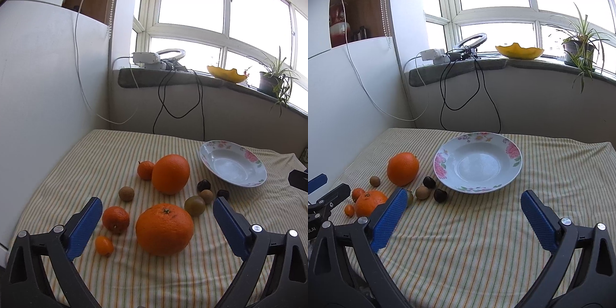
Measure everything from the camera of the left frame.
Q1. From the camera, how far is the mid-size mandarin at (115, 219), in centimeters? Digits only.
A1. 17.0

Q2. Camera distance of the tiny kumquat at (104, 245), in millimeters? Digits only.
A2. 147

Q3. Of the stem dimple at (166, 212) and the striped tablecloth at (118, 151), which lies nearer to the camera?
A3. stem dimple

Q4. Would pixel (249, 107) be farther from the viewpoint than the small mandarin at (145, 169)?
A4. Yes

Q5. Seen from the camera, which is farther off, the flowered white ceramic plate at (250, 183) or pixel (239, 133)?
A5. pixel (239, 133)

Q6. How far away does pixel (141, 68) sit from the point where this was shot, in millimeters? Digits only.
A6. 493

